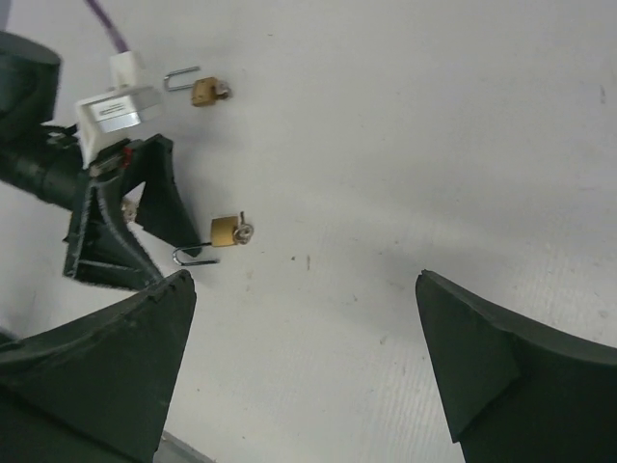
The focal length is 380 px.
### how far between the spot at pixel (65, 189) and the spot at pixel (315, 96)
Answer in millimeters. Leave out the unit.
237

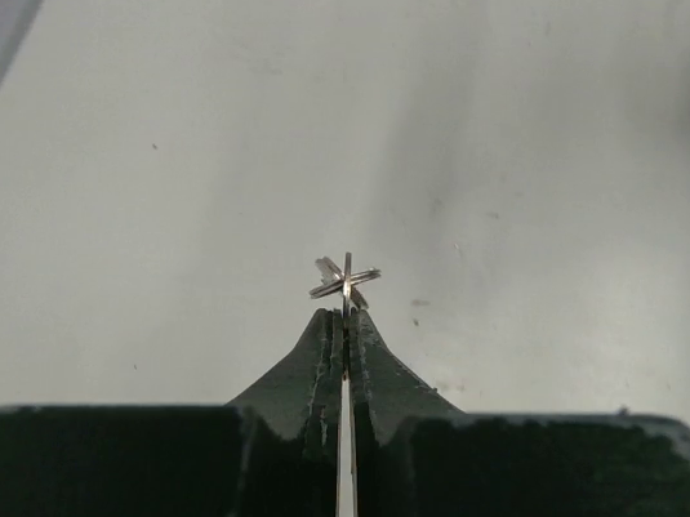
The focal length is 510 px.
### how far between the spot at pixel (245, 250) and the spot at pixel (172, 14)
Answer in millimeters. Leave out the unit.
280

